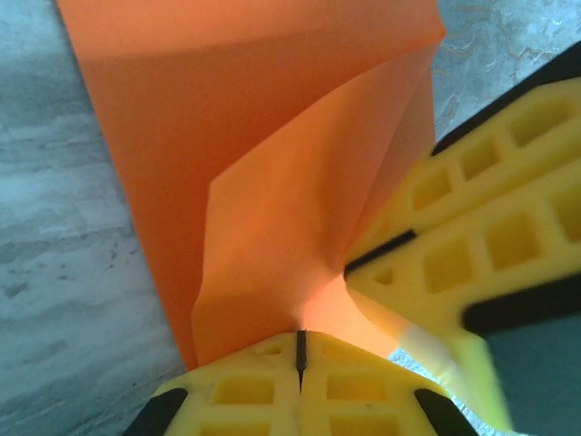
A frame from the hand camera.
How much farther point (363, 59) is than point (219, 98) from the camera: 2.1 cm.
The distance separating point (219, 98) and point (165, 166) is roughly 1.7 cm.
Point (165, 166) sits 6.7 cm from the camera.
The extra depth of point (448, 123) over point (405, 199) is 3.5 cm.
The range from the camera to point (208, 350) is 7.8 cm.
The segment joining point (448, 123) and point (237, 224) has a length of 8.3 cm.
